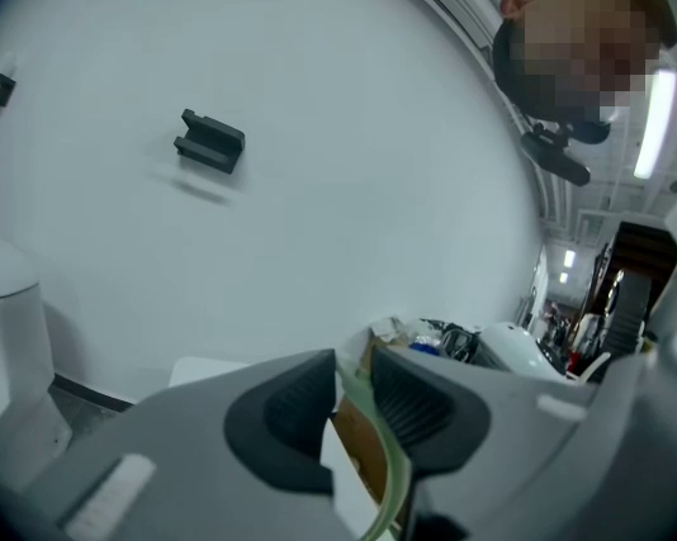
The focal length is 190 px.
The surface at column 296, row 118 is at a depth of 490 millimetres.
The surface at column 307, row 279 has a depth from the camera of 657 millimetres.
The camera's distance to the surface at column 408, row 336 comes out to 765 millimetres.
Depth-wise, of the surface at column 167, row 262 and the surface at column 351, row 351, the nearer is the surface at column 167, row 262.
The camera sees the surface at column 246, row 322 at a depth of 611 millimetres.
